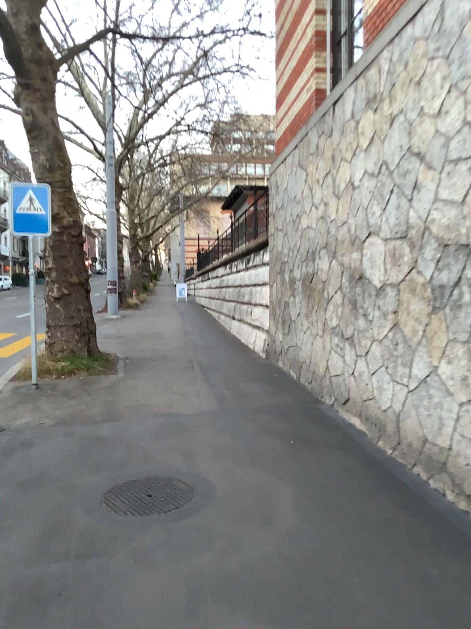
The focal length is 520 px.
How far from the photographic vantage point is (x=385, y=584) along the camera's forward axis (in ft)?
8.57

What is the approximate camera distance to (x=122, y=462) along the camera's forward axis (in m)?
4.41

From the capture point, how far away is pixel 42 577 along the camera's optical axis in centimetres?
277

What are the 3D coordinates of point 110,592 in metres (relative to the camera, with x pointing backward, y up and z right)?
(-2.62, -1.44, -0.63)

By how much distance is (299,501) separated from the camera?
11.8 ft

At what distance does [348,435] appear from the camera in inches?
196

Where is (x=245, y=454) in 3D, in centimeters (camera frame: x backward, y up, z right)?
(-453, -128, 9)

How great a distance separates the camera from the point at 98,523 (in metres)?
3.36

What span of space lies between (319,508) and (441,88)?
3.00m

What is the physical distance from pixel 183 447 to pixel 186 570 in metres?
1.99

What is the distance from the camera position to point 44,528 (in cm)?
331

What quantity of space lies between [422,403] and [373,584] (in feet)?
5.61

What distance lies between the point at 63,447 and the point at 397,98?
168 inches

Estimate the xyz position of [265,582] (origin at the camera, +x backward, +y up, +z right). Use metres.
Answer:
(-2.67, -1.41, 0.16)

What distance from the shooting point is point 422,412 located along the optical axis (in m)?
4.00

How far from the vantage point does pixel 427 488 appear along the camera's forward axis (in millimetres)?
3693
